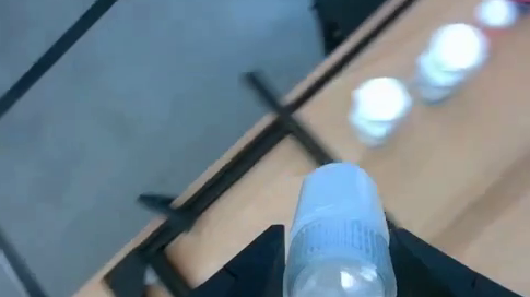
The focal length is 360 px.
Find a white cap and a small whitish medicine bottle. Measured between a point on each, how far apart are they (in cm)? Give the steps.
White cap: at (380, 95), depth: about 30.0 cm
Small whitish medicine bottle: at (454, 57), depth: about 29.6 cm
Gap across the image: about 6.9 cm
Depth gap = 30.0 - 29.6 = 0.4 cm
Straight-line distance = sqrt(gap across the image^2 + depth gap^2) = sqrt(6.9^2 + 0.4^2) = 6.9 cm
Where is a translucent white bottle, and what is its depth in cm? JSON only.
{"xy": [340, 285], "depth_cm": 8.4}
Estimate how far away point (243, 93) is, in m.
1.387
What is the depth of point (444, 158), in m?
0.366
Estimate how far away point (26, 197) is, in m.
1.502
